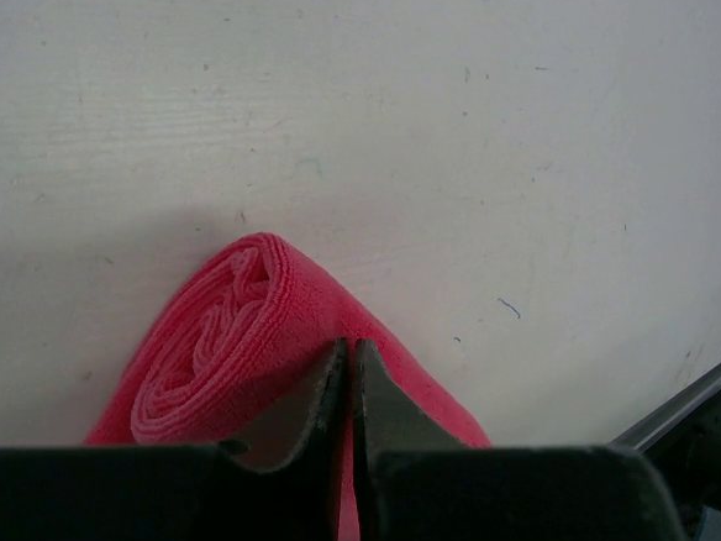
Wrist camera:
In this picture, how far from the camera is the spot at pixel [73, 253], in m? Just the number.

0.163

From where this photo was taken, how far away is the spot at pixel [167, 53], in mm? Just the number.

173

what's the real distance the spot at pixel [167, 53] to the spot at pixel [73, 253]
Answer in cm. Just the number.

7.7

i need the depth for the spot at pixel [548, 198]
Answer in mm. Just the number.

295

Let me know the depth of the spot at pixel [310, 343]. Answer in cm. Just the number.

13.9

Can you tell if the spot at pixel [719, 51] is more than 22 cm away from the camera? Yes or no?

yes

